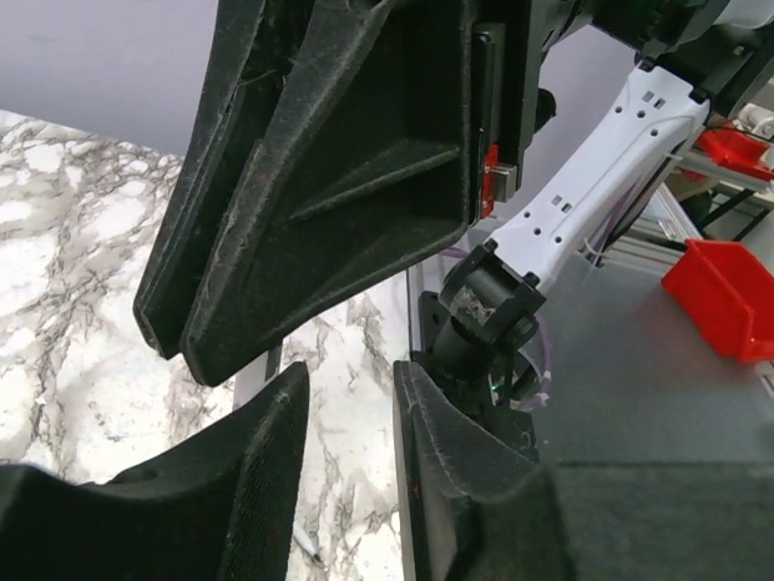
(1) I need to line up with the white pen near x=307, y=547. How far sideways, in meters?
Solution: Probably 0.044 m left.
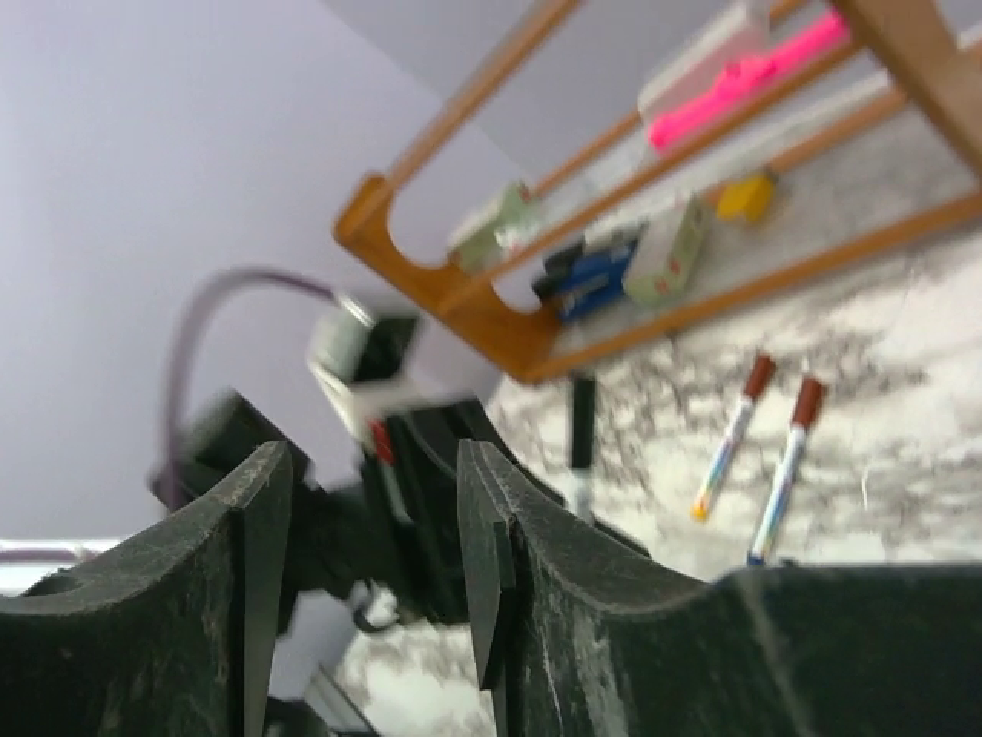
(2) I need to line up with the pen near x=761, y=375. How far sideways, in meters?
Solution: Probably 0.275 m right.
